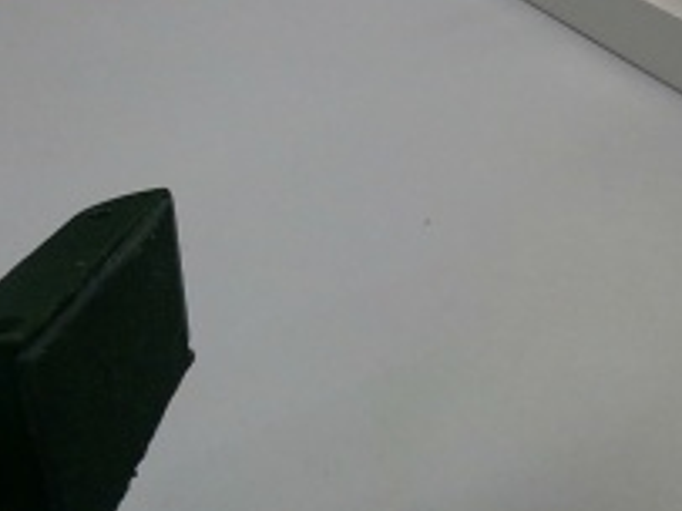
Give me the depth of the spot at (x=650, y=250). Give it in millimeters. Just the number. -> 247
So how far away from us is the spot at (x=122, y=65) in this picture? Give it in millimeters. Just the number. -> 368
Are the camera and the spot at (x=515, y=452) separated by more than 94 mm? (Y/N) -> Y
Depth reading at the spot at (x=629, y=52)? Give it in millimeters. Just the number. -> 338
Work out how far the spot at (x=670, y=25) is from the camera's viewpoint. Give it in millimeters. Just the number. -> 312
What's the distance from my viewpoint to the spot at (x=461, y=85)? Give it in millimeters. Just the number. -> 335
